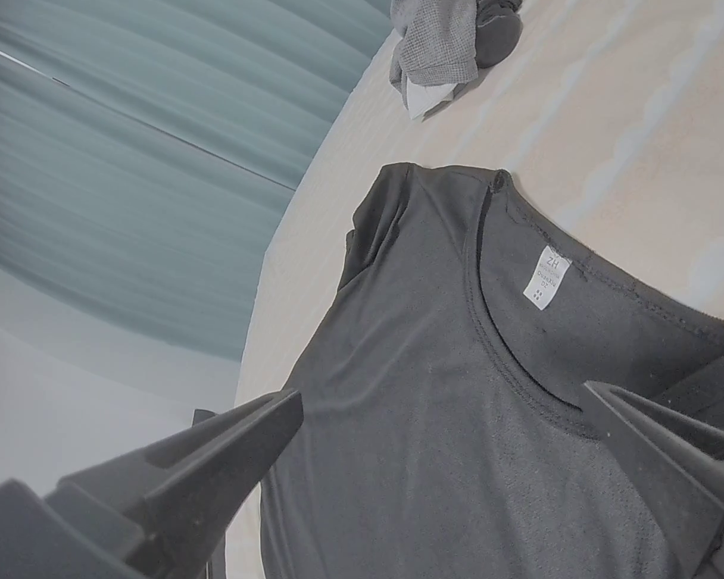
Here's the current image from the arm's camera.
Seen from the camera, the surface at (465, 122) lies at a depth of 259 millimeters.
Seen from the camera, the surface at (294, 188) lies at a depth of 1629 millimeters.
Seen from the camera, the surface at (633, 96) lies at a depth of 106 millimeters.
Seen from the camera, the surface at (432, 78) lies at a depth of 266 millimeters.
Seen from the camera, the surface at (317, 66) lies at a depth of 1207 millimeters.
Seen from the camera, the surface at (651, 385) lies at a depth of 85 millimeters.
